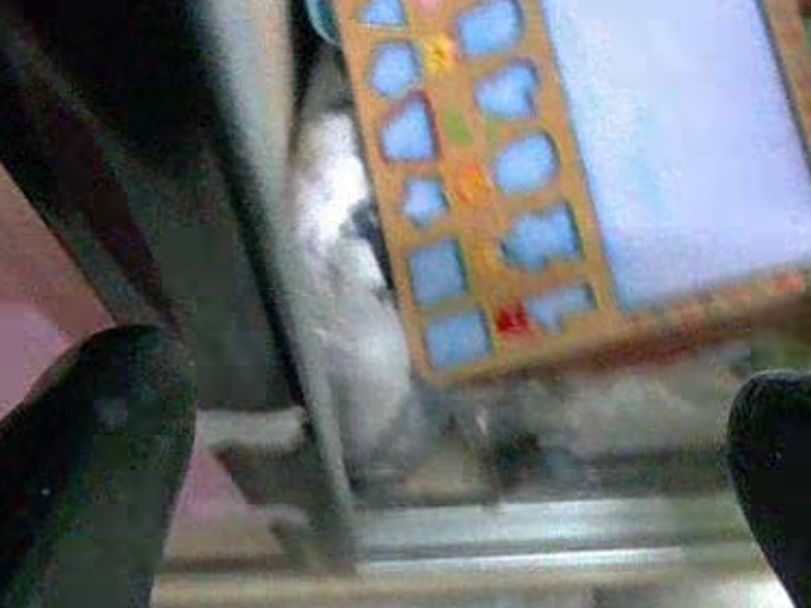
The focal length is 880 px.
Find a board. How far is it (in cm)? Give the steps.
Pixel: (578, 94)
Edges: (358, 108), (793, 1)
Size in pixels = √((793 - 358)² + (108 - 1)²) = 448 px
Actual size ≈ 16.8 cm
Distance from the camera = focal length · actual size / size in pixels = 880 · 16.8 / 448 = 33.0 cm
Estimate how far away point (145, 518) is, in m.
0.09
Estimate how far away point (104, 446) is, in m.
0.07
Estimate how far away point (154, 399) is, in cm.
8.7
